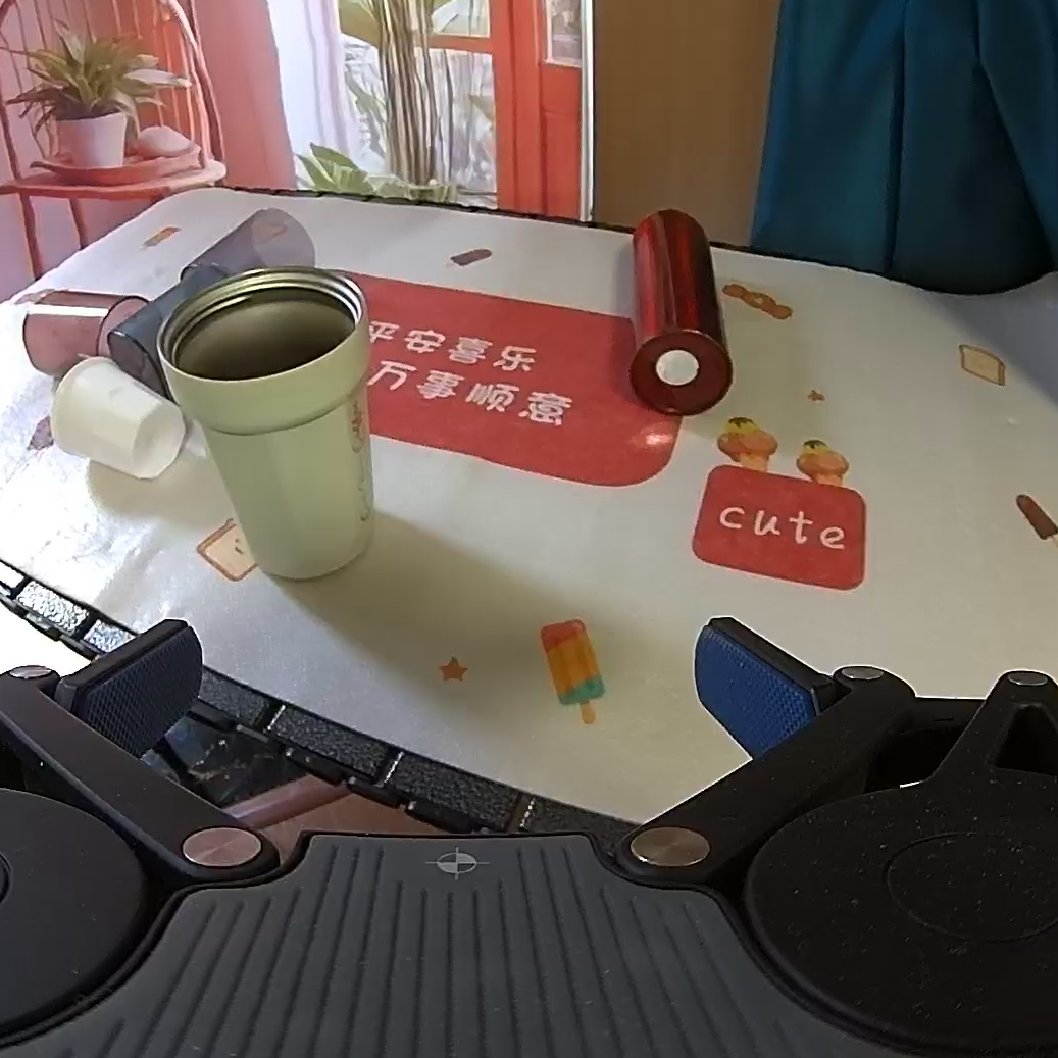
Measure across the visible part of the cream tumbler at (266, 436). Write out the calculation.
Actual size ≈ 15.0 cm
Edge pixels: (263, 269), (269, 573)
Size in pixels = √((269 - 263)² + (573 - 269)²) = 304 px
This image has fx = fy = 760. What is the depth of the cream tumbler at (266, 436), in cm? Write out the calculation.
Depth = focal length · actual size / size in pixels = 760 · 15.0 / 304 = 37.5 cm
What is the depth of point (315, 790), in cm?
29.5
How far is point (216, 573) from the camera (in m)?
0.38
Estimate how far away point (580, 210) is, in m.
0.91
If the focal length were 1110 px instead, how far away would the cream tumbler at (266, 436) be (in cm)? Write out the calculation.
Depth = focal length · actual size / size in pixels = 1110 · 15.0 / 304 = 54.8 cm
